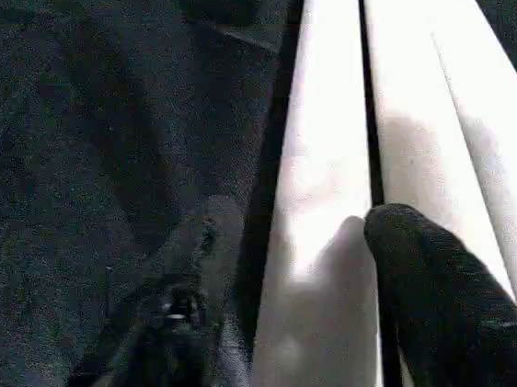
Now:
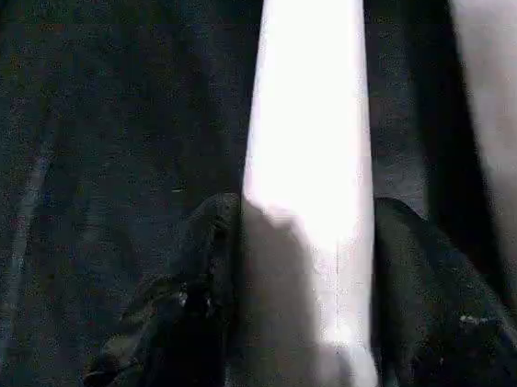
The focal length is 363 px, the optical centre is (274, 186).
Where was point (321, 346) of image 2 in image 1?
out of view
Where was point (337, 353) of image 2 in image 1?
out of view
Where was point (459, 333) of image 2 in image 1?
on the gripper
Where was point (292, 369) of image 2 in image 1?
out of view
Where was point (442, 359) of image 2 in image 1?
on the gripper
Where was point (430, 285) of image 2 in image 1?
on the gripper
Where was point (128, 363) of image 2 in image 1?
on the gripper
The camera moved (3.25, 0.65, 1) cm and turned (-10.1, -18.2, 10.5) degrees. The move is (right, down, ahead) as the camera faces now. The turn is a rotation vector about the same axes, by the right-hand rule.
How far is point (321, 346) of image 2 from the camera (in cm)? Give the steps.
Match in image 1: out of view, so can't triangulate
Depth by eye ≈ 7.7 cm
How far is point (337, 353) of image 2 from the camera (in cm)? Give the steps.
Match in image 1: out of view, so can't triangulate
Depth by eye ≈ 7.6 cm
